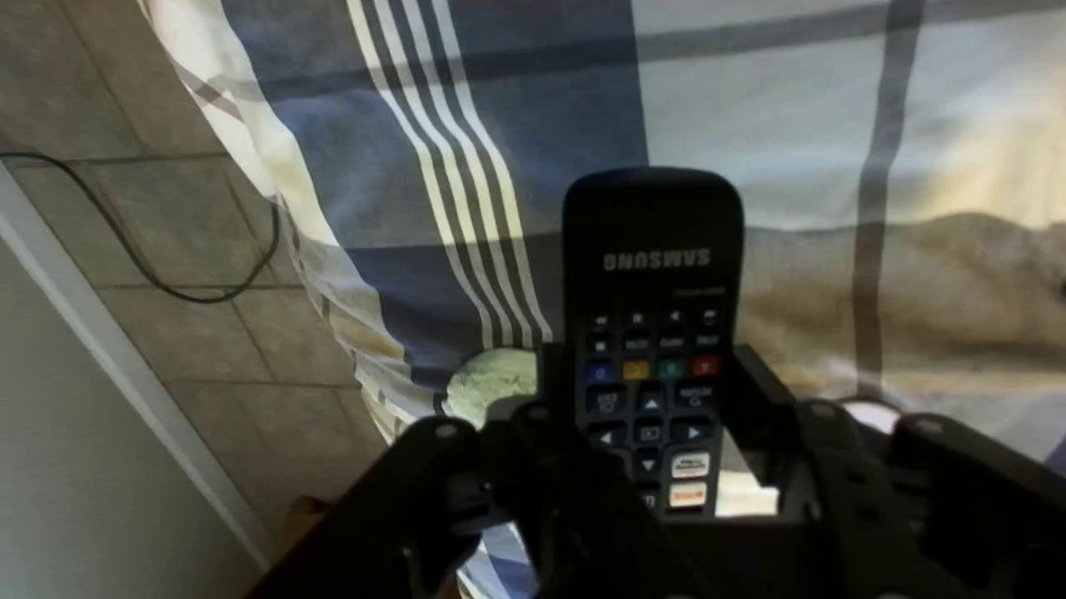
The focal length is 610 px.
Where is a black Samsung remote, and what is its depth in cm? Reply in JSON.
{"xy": [653, 219], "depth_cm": 13.4}
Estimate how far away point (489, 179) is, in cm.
24.8
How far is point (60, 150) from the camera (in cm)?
122.4
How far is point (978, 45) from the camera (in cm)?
18.7
